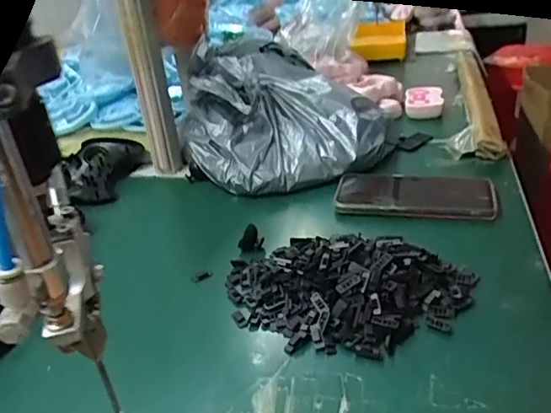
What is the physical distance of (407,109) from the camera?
77.4 centimetres

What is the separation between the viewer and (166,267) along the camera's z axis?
1.735ft

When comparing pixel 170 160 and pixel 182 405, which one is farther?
pixel 170 160

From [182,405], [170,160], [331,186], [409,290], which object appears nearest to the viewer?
[182,405]

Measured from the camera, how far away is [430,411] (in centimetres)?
33.7

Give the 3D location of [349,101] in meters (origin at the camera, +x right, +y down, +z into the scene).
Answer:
(0.089, -0.127, 0.647)

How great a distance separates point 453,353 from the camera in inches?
14.81

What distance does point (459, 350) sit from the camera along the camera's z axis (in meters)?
0.377

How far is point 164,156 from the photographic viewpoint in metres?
0.700

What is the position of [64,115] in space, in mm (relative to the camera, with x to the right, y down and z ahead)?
(-327, -140, 828)

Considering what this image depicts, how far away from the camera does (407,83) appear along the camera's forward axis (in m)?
1.077

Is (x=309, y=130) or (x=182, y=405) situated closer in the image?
(x=182, y=405)

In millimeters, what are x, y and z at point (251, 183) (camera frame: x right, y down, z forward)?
(-28, -27, 613)

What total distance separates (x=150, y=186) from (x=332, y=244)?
311 millimetres

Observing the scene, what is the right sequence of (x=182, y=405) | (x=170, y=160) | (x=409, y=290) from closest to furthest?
(x=182, y=405) → (x=409, y=290) → (x=170, y=160)

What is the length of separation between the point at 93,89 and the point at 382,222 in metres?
0.599

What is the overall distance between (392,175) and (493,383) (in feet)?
0.975

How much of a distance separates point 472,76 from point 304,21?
0.374 metres

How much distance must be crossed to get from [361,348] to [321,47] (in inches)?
27.22

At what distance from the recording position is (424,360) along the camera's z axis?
0.375m

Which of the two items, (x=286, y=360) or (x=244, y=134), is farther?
(x=244, y=134)

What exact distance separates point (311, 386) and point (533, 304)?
0.619 feet

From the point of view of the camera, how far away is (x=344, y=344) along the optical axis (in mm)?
396
